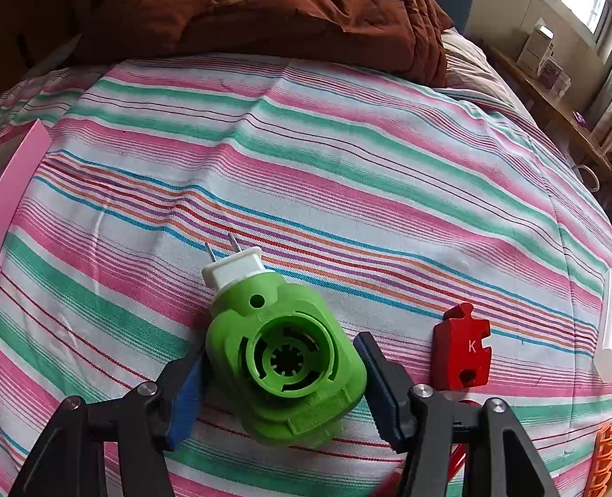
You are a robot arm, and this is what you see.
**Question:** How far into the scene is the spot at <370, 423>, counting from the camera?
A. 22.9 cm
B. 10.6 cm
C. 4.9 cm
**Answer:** B.

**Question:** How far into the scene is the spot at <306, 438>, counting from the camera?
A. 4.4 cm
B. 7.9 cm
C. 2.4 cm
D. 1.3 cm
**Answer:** B.

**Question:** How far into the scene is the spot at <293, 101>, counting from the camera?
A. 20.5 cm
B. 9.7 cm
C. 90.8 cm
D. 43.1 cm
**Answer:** A.

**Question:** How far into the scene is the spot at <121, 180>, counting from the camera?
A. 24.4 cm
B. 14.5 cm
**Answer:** B.

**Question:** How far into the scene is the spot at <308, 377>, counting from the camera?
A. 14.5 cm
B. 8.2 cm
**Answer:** B.

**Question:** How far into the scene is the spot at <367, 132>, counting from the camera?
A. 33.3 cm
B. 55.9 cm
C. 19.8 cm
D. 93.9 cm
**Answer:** C.

